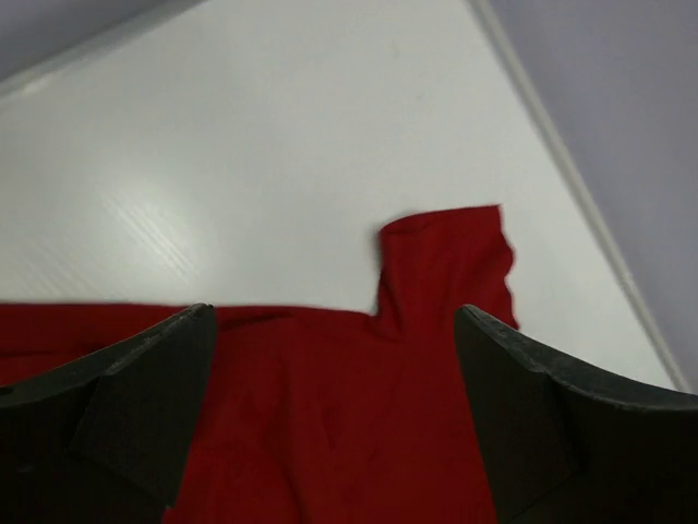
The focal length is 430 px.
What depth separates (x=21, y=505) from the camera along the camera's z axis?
6.6cm

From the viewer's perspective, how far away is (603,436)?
0.206 feet

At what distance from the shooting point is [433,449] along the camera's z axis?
1.489 feet

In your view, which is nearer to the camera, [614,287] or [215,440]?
[215,440]

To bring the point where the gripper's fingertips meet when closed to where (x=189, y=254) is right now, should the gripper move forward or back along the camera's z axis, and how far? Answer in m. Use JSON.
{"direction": "forward", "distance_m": 0.205}

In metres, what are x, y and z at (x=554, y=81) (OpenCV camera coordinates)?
(0.259, -0.238, 0.540)

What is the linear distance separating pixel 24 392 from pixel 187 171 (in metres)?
0.307

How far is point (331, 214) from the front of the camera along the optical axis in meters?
0.415

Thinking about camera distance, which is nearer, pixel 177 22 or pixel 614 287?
pixel 177 22

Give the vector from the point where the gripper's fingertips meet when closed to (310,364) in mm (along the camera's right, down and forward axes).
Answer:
(-32, 71, 239)

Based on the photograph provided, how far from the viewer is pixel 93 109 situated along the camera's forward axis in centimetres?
32.5

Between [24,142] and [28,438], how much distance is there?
32.7 centimetres

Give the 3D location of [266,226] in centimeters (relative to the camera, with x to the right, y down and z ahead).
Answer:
(-7.7, -3.7, 38.5)

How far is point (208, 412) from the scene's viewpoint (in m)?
0.344

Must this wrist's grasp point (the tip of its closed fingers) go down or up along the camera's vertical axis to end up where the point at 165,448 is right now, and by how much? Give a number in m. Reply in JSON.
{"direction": "down", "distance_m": 0.030}

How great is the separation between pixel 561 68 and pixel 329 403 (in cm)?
48.4

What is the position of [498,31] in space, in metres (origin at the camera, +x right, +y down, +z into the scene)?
(0.187, -0.301, 0.537)

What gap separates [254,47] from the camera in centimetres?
38.4

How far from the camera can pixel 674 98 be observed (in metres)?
0.462

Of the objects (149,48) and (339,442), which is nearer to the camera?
(149,48)

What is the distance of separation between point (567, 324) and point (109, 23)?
0.605 m

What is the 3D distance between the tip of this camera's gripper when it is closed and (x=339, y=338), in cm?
26.5

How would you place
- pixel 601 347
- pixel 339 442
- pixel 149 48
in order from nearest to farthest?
pixel 149 48 → pixel 339 442 → pixel 601 347

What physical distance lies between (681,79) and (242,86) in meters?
0.452

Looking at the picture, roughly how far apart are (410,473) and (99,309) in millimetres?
332

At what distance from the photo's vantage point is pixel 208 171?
36.4 cm

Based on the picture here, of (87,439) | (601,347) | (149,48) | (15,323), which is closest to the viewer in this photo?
(87,439)
